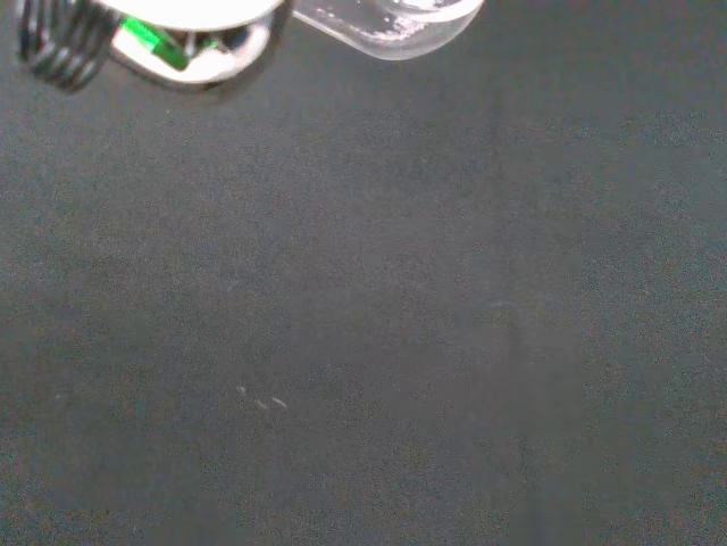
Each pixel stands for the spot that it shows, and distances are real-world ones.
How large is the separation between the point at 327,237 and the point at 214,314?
5.8cm

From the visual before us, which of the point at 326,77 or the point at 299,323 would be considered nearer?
the point at 299,323

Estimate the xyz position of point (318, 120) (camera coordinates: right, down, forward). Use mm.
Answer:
(-22, -70, 317)

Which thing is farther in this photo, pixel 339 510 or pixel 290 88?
pixel 290 88

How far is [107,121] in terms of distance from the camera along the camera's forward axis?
0.958ft

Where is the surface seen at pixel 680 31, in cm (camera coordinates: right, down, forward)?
(18.0, -13.9, 40.2)

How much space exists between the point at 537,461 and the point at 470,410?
0.106 ft

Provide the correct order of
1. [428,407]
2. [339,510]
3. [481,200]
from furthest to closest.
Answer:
1. [481,200]
2. [428,407]
3. [339,510]

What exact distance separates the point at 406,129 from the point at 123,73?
0.128 metres

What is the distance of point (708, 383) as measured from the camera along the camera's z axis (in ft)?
1.007

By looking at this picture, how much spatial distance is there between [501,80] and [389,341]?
0.158 metres

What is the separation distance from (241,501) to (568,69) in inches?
10.62

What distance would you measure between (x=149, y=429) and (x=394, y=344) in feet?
0.321

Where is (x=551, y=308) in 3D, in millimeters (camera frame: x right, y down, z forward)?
(81, 15, 304)

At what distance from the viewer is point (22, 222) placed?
10.45 inches

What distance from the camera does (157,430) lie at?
9.66 inches

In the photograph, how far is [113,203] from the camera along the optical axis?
27.7 cm

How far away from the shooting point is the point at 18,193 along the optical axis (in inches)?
10.63

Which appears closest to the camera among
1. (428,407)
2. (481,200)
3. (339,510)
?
(339,510)

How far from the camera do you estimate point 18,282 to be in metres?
0.256

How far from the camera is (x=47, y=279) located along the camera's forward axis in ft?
0.849

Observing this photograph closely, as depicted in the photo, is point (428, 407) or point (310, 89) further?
point (310, 89)

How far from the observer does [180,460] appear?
0.797 ft
